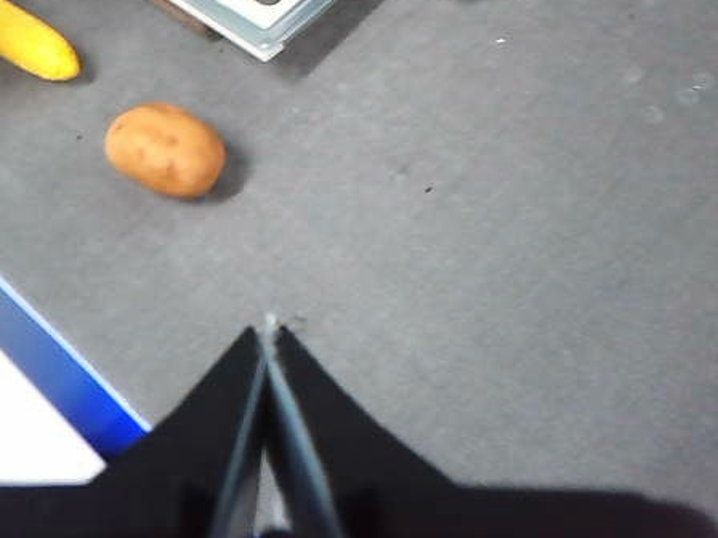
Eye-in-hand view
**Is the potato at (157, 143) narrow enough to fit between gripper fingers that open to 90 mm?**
yes

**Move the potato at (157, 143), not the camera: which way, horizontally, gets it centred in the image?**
right

